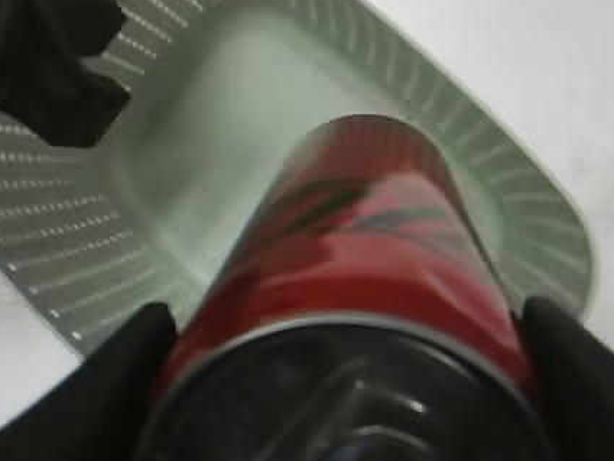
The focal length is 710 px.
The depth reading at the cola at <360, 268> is 3.9 inches.
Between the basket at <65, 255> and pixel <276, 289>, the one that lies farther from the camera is the basket at <65, 255>.
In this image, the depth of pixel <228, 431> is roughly 3.6 inches.
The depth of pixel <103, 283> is 13.1 inches.
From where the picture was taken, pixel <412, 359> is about 3.5 inches away.
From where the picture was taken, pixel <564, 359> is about 3.8 inches away.
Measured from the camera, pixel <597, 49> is 14.0 inches away.
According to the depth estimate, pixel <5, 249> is 11.7 inches from the camera.
